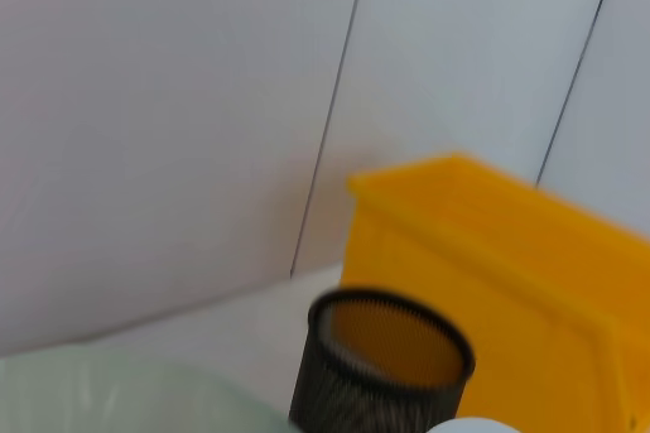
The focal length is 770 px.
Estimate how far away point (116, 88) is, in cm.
43.6
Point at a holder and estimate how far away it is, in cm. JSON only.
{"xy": [385, 364], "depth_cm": 41.7}
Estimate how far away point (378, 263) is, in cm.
50.7
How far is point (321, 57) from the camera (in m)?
0.544
